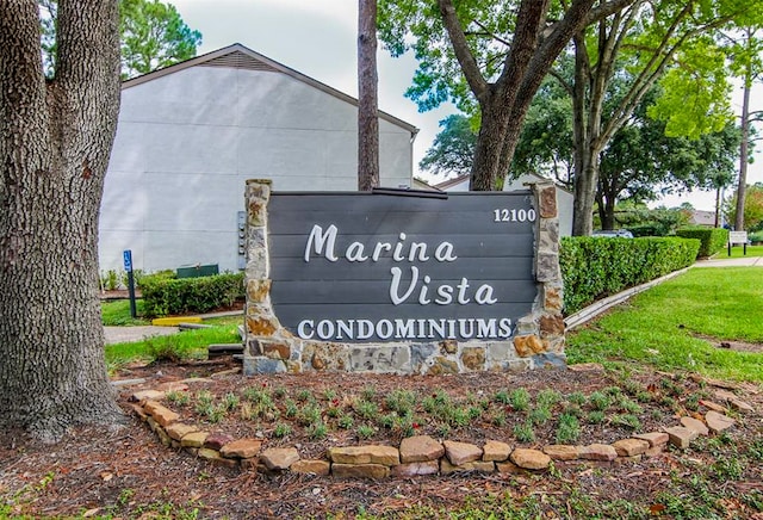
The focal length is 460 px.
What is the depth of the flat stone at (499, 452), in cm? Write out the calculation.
Edges: (483, 451), (511, 451)
Real span ~ 15.0 cm
Apparent span = 511 - 483 = 28 px
Distance from the camera = focal length * real span / apparent span = 460 * 15.0 / 28 = 246.4 cm
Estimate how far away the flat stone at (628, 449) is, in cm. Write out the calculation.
Edges: (614, 449), (649, 444)
Real span ~ 19.0 cm
Apparent span = sqrt((649 - 614)**2 + (449 - 444)**2) = 35 px
Distance from the camera = focal length * real span / apparent span = 460 * 19.0 / 35 = 249.7 cm
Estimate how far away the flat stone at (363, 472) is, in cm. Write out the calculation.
Edges: (331, 469), (390, 472)
Real span ~ 29.7 cm
Apparent span = sqrt((390 - 331)**2 + (472 - 469)**2) = 59 px
Distance from the camera = focal length * real span / apparent span = 460 * 29.7 / 59 = 231.6 cm
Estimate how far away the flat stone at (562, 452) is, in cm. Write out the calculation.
Edges: (543, 452), (577, 452)
Real span ~ 18.1 cm
Apparent span = 577 - 543 = 34 px
Distance from the camera = focal length * real span / apparent span = 460 * 18.1 / 34 = 244.9 cm
